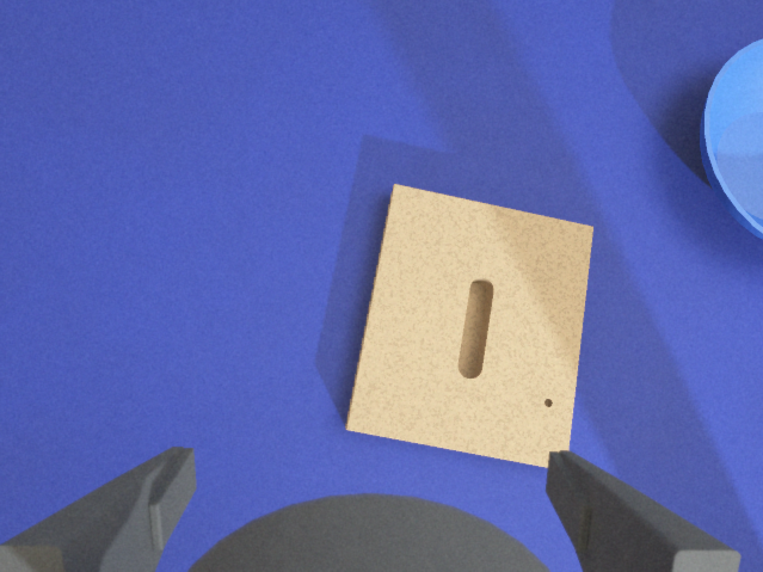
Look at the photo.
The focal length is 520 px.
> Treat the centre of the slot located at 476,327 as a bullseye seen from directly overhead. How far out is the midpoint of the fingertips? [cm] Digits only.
8
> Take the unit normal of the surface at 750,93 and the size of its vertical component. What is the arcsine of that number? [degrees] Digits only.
51
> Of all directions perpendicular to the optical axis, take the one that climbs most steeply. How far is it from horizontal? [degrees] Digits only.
12
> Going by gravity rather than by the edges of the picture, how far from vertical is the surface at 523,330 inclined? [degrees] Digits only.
90
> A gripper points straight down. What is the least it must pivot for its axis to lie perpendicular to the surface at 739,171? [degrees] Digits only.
0
